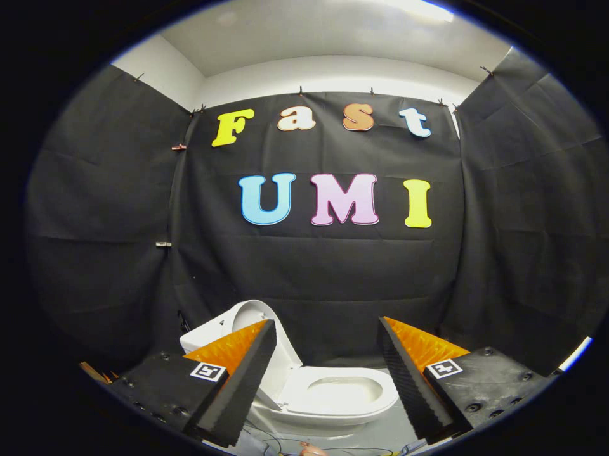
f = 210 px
Along the camera's viewing axis, pixel (454, 269) is thirty-three inches out.
From the viewpoint of this photo, pixel (172, 128) is forty-five inches away.
distance from pixel (326, 294) to pixel (469, 240) is roughly thirty-one inches
In camera coordinates, pixel (337, 215) has a depth of thirty-nine inches.
From where the picture was taken, pixel (326, 294) is about thirty-six inches away.
